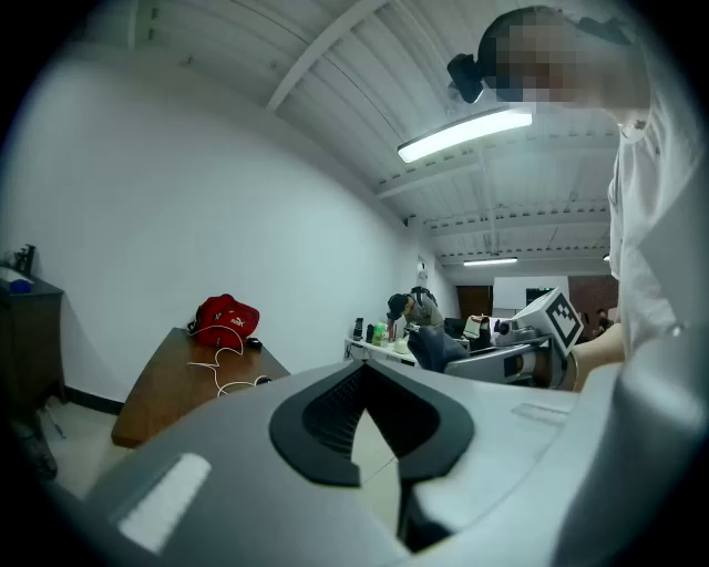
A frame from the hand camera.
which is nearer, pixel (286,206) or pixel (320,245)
Pixel (286,206)
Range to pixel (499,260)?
2.9m
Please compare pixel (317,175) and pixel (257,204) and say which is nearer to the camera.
Pixel (257,204)
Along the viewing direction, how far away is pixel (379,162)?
2.0m
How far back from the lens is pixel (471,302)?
4.4m
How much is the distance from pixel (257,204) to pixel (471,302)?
5.4m
